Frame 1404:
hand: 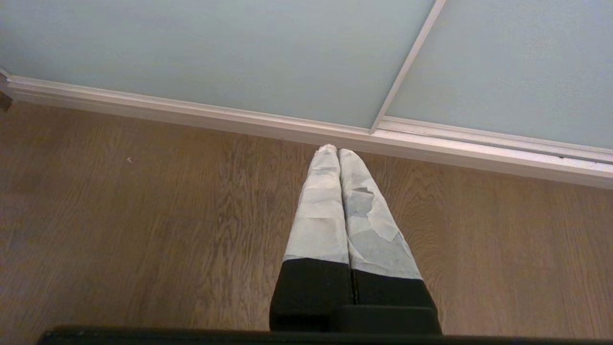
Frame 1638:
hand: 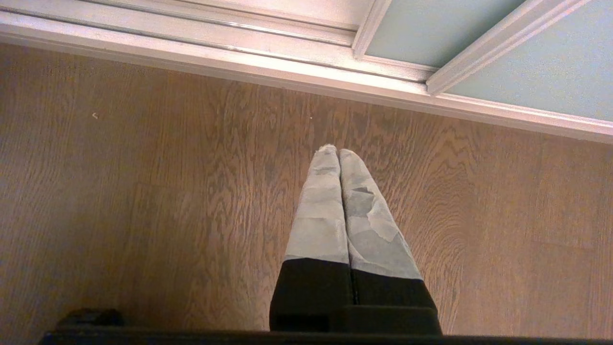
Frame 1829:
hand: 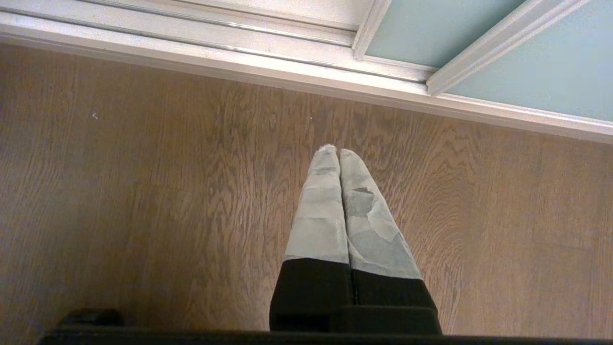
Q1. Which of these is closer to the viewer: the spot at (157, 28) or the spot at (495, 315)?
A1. the spot at (157, 28)

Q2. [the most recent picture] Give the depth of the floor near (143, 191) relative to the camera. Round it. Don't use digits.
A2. fifty-seven centimetres

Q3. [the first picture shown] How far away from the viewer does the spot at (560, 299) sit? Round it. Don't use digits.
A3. sixty-seven centimetres

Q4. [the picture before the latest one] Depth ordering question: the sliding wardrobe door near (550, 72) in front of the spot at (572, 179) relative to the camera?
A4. yes

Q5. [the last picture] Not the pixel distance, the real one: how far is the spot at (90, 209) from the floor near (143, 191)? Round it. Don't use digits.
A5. ten centimetres

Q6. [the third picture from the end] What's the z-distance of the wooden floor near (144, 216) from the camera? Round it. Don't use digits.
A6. sixty-six centimetres

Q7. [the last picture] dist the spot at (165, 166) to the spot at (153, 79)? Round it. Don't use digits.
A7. sixteen centimetres

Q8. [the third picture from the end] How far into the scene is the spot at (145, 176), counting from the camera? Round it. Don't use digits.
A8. sixty-nine centimetres

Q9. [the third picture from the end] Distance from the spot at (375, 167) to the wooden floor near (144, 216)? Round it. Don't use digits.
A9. fifty-three centimetres

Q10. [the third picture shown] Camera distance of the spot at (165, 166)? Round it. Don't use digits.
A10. fifty-seven centimetres

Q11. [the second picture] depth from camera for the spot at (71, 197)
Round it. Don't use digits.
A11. fifty-six centimetres

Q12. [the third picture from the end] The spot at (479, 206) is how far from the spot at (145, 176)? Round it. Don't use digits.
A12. seventy-seven centimetres

